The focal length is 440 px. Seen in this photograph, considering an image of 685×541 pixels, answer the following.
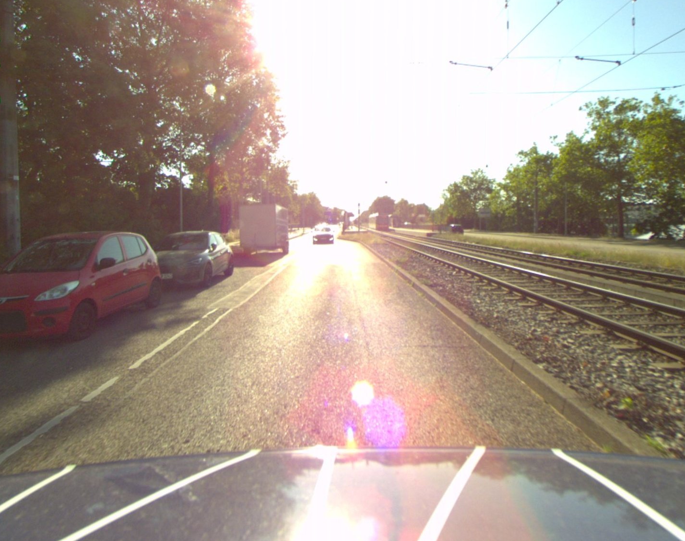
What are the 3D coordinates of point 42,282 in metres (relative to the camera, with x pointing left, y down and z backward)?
(4.23, 0.16, -6.09)

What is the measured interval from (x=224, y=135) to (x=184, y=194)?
4.70m

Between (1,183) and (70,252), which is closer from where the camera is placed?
(70,252)

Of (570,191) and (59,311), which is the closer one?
(59,311)

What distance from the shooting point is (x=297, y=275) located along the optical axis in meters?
14.4

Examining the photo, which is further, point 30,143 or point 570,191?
point 570,191

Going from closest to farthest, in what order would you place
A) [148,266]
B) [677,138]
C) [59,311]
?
[59,311] → [148,266] → [677,138]

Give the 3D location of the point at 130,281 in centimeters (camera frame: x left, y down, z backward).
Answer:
(369, 17, -752)

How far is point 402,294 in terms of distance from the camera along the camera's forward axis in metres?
10.2

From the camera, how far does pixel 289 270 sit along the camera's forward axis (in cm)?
1561

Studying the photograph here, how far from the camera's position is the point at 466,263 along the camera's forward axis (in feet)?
55.3

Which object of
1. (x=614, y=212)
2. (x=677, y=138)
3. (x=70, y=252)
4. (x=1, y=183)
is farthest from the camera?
(x=614, y=212)

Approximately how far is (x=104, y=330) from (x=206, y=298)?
3.01 metres

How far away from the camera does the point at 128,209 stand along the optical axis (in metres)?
20.4

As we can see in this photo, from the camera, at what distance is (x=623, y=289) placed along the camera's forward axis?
1034 cm

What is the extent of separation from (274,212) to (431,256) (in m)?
8.15

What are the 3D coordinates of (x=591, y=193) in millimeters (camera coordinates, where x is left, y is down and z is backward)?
(-25243, -7926, -44398)

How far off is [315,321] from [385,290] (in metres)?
3.54

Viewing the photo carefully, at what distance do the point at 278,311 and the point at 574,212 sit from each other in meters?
60.8

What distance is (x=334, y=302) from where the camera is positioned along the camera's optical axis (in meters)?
9.38

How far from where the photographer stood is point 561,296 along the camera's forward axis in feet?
31.3

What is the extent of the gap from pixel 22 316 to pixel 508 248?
23776 millimetres

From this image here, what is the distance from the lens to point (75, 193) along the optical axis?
19.2 metres
